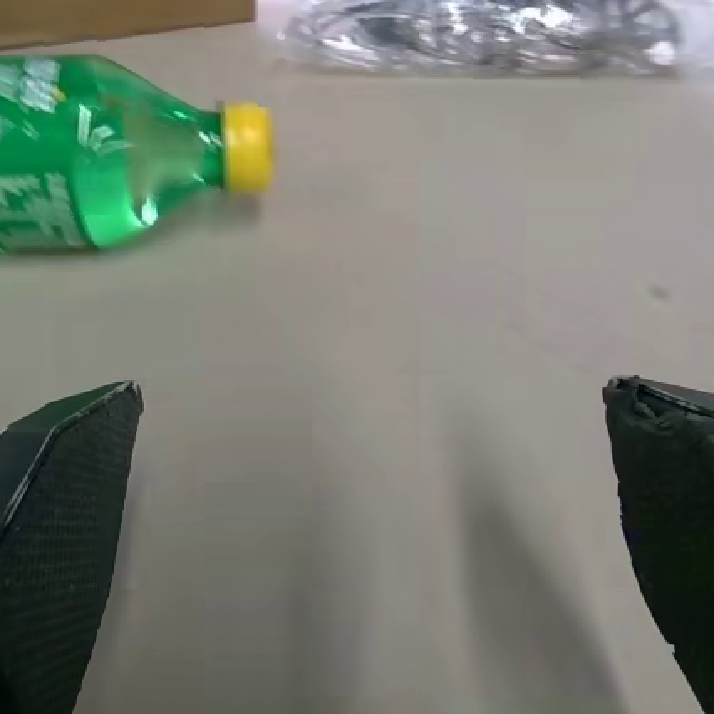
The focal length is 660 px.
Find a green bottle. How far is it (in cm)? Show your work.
Position in the image: (10, 148)
Edge pixels: (24, 56), (24, 252)
Span in pixels = 252 − 56 = 196 px
Actual span ≈ 5.8 cm
Distance from the camera = focal length × actual span / span in pixels = 660 × 5.8 / 196 = 19.5 cm
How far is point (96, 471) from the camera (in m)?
0.083
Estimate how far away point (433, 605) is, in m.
0.116
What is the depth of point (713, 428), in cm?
7.5
